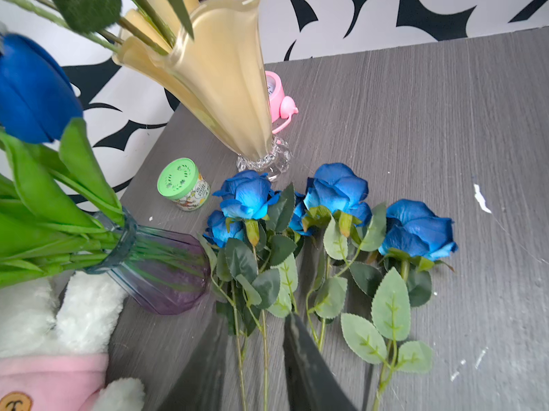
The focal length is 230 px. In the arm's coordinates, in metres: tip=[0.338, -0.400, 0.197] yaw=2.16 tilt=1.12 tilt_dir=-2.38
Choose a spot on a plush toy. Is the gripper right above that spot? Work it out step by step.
Plush toy: at (23, 320)
Spot straight below the gripper: (312, 353)
Gap right in the picture ≈ -0.310 m
Gap up in the picture ≈ 0.033 m
Picture right, in the arm's axes = (cos(yaw), sin(yaw)) = (cos(2.16), sin(2.16)) = (-0.556, 0.831)
Picture up, in the arm's axes = (-sin(yaw), cos(yaw)) = (-0.831, -0.556)
Move = gap right · picture right + gap up · picture up = -0.310 · (-0.556, 0.831) + 0.033 · (-0.831, -0.556) = (0.145, -0.276) m
Target = tip + move = (0.338, -0.400) + (0.145, -0.276) = (0.483, -0.676) m
Distance to move = √(0.145² + (-0.276)²) = 0.312 m
Lined up (within 0.02 m)? 0.312 ≥ 0.02, so no
